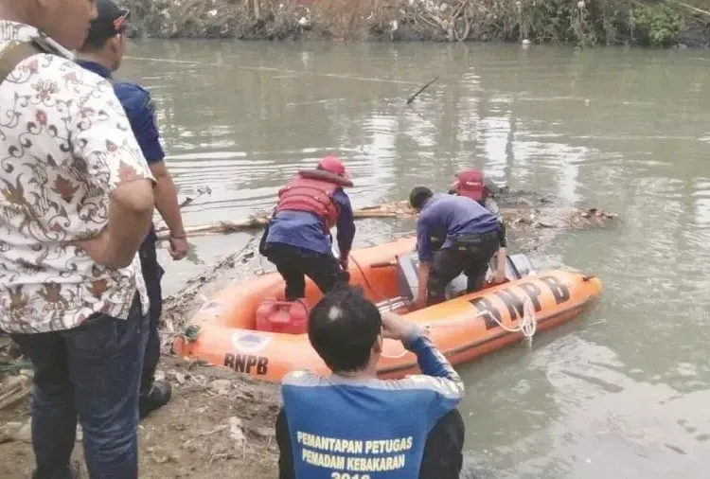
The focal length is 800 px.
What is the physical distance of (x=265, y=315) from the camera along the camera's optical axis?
5.07m

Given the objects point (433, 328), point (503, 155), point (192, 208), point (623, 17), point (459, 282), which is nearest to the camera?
point (433, 328)

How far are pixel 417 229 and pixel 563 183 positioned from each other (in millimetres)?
4263

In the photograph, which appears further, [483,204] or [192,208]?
[192,208]

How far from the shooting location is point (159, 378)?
388 cm

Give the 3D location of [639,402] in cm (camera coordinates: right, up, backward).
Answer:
(163, -94, -457)

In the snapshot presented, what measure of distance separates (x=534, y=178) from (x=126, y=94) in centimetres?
721

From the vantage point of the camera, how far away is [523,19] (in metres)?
21.9

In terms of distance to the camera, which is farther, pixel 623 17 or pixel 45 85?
pixel 623 17

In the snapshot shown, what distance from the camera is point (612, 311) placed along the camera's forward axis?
5.77 meters

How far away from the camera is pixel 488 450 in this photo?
4.12 metres

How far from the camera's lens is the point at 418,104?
1398 centimetres

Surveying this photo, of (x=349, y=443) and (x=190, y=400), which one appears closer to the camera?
(x=349, y=443)

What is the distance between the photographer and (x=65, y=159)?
185 centimetres

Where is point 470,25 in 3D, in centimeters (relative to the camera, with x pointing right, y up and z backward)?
(331, 612, -2273)

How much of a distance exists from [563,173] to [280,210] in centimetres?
554

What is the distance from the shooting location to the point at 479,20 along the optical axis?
22656 millimetres

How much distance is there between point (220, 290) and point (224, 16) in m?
20.9

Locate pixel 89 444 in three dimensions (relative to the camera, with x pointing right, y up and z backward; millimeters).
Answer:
(-721, -557, -2164)

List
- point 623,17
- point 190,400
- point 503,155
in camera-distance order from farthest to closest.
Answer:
1. point 623,17
2. point 503,155
3. point 190,400

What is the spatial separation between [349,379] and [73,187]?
0.84 m

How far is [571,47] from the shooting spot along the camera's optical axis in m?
21.2

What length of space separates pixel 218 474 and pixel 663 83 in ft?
48.8
